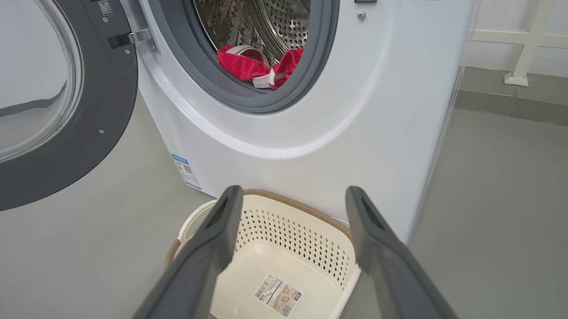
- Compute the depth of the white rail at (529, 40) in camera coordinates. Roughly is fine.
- 35 inches.
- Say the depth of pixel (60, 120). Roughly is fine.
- 18 inches.
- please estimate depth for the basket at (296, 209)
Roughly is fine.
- 20 inches.
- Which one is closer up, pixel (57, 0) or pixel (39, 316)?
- Pixel (57, 0).
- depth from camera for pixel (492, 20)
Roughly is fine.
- 39 inches.
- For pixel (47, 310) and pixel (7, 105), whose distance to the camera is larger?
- Pixel (47, 310).
